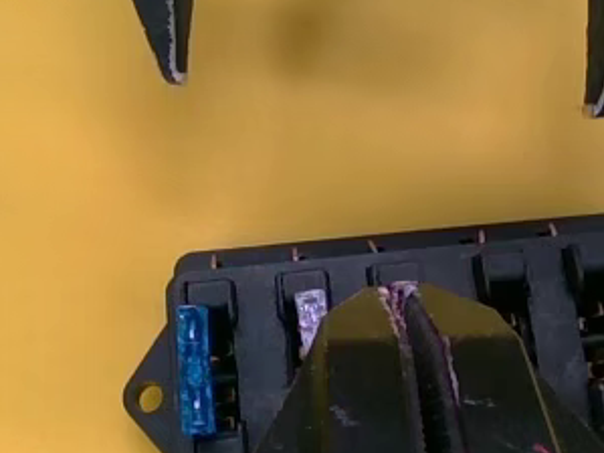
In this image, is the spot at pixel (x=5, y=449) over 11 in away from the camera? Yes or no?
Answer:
No.
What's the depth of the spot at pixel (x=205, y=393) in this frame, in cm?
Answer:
11.7 cm.
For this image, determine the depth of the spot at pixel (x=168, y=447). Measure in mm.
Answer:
138 mm.
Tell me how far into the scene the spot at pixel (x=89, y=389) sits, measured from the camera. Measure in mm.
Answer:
147 mm.
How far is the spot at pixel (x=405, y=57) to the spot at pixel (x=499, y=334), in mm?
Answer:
101 mm.
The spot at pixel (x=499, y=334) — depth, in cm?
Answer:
7.9 cm.
